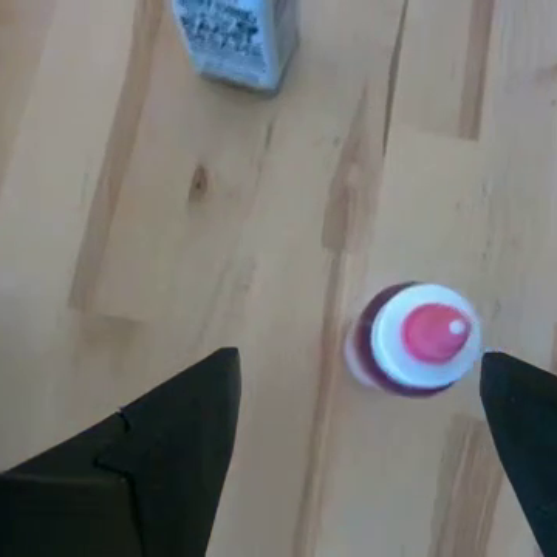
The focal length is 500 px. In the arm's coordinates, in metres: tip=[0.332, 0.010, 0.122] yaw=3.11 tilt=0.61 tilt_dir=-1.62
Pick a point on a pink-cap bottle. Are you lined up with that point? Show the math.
Pink-cap bottle: at (420, 339)
Where the gripper would land, going straight down: (337, 393)
Error right in the image: about 0.016 m
Error up in the image: about 0.010 m
Image right, in the arm's axes = (cos(yaw), sin(yaw)) = (cos(3.11), sin(3.11)) = (-1.000, 0.032)
Image up, in the arm's axes = (-sin(yaw), cos(yaw)) = (-0.032, -1.000)
Move = error right * image right + error up * image up = 0.016 * (-1.000, 0.032) + 0.010 * (-0.032, -1.000) = (-0.016, -0.009) m
New position = tip + move = (0.332, 0.010) + (-0.016, -0.009) = (0.316, 0.001) m
Length of the move = sqrt((-0.016)^2 + (-0.009)^2) = 0.018 m
Lined up (within 0.02 m)? 0.018 < 0.02, so yes
